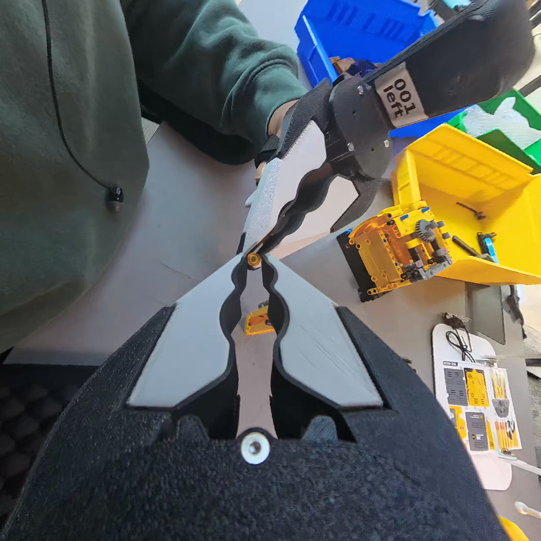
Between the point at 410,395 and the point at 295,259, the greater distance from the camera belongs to the point at 295,259.
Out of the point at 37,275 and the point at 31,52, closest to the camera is the point at 31,52.
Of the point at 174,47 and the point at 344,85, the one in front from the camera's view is the point at 344,85.
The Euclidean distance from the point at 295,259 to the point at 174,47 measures 0.269 m.
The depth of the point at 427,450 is 0.055 m.
